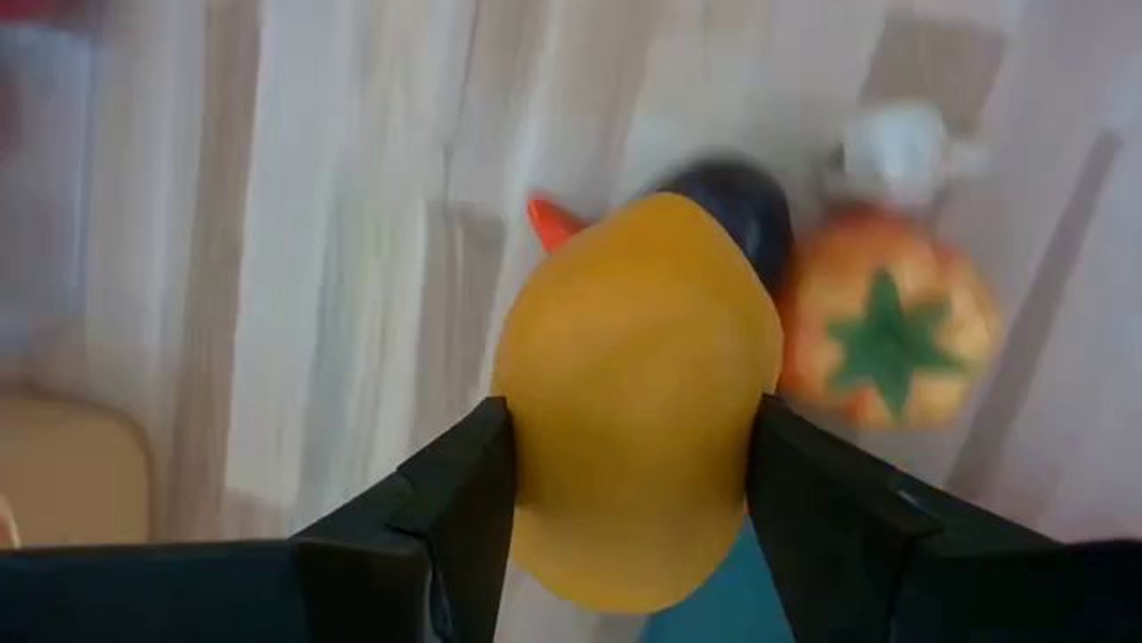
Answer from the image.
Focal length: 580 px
How far is the orange-yellow round fruit at (x=639, y=350) away from the pumpkin toy at (x=889, y=320)? Answer in centimeters.
Answer:
13.4 centimetres or so.
Order the orange-yellow round fruit at (x=639, y=350) and the pumpkin toy at (x=889, y=320) by distance to the camera: which is closest?
Answer:
The orange-yellow round fruit sits closer.
Tell me how long the orange-yellow round fruit at (x=639, y=350) is, end to end. Answer in centimeters.
Answer:
I'd say 7.7 centimetres.
I'm curious how wide the pumpkin toy at (x=889, y=320) is. Answer in centimeters.
Answer:
Maybe 6.9 centimetres.
How much is the width of the orange-yellow round fruit at (x=639, y=350)? Answer in centimeters.
Answer:
4.6 centimetres or so.
